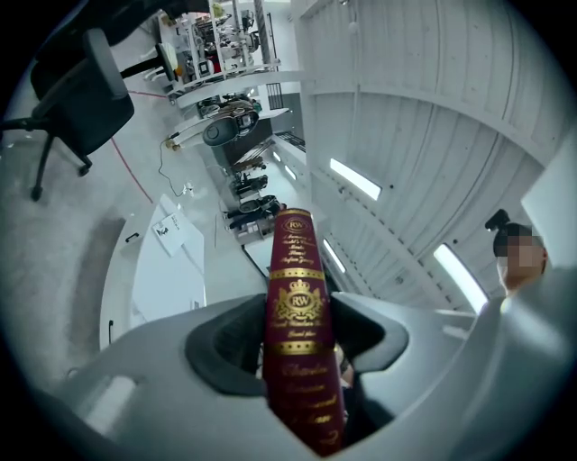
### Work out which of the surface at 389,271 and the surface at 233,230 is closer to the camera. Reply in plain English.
Pretty sure it's the surface at 389,271.

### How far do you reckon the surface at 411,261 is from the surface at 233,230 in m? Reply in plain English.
Approximately 4.16 meters.

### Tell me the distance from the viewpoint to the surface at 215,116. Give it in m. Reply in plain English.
1.32 meters.

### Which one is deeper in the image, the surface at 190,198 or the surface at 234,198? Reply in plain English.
The surface at 234,198 sits farther back.

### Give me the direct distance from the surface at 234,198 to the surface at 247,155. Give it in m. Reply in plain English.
Just about 2.73 meters.

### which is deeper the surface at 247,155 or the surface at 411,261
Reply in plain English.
Looks like the surface at 247,155.

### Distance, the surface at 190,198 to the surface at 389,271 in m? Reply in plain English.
Best guess: 3.86 meters.

